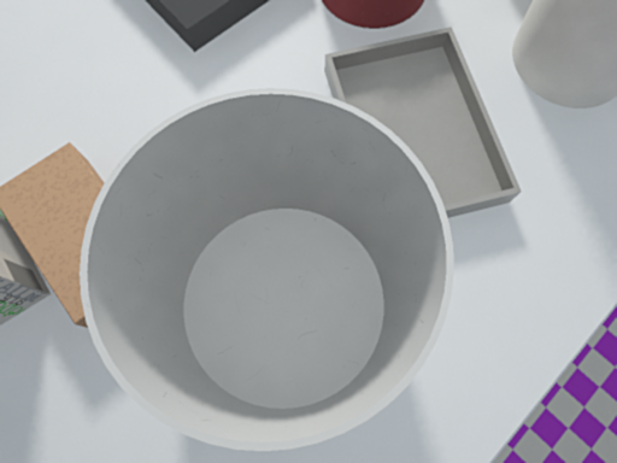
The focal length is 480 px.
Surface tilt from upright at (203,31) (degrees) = 0
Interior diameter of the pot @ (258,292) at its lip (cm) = 15.0
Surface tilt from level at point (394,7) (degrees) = 90
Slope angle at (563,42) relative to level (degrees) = 87
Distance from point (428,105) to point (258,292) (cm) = 19.8
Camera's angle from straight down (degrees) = 18
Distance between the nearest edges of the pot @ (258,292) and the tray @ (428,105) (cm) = 0.9
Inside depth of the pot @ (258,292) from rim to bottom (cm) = 13.8
